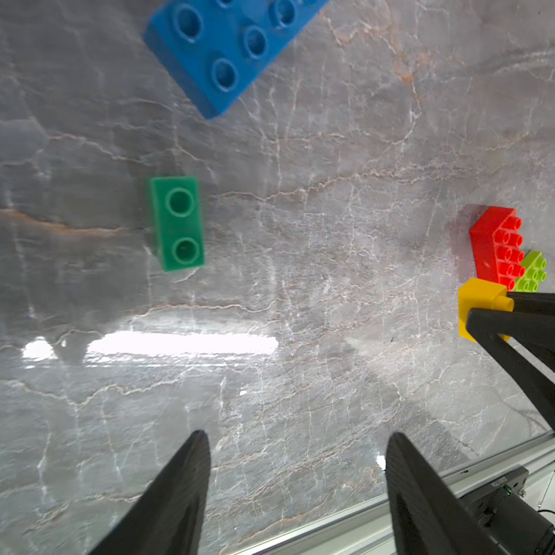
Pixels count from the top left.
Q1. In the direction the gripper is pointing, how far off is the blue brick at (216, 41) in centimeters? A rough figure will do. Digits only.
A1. 6

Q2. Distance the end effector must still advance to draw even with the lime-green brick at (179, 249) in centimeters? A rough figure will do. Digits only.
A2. 4

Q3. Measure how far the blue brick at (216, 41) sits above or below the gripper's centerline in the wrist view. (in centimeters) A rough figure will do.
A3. up: 11

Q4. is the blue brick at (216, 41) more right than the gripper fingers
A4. no

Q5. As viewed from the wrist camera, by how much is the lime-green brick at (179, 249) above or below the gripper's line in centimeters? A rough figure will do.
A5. up: 4

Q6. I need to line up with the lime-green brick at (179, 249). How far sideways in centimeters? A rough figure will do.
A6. left: 4

